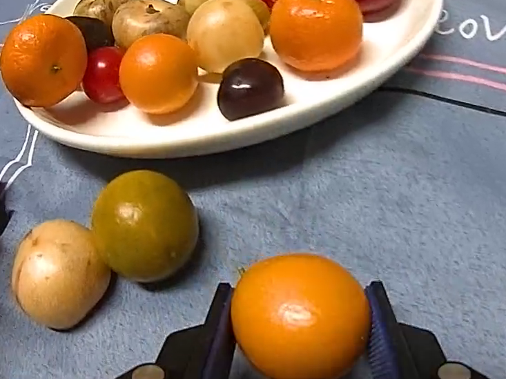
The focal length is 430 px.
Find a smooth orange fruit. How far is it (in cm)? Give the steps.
Position in the image: (299, 308)
Opposite edges: (231, 321), (369, 321)
Apparent span = 369 - 231 = 138 px
True span: about 3.4 cm
Depth = focal length * true span / apparent span = 430 * 3.4 / 138 = 10.6 cm
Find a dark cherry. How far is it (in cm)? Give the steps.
Position in the image: (253, 87)
Opposite edges: (218, 96), (281, 77)
Apparent span = sqrt((281 - 218)^2 + (96 - 77)^2) = 66 px
True span: about 2.7 cm
Depth = focal length * true span / apparent span = 430 * 2.7 / 66 = 17.6 cm
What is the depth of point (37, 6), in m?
0.297
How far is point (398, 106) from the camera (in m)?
0.189
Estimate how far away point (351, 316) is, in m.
0.098
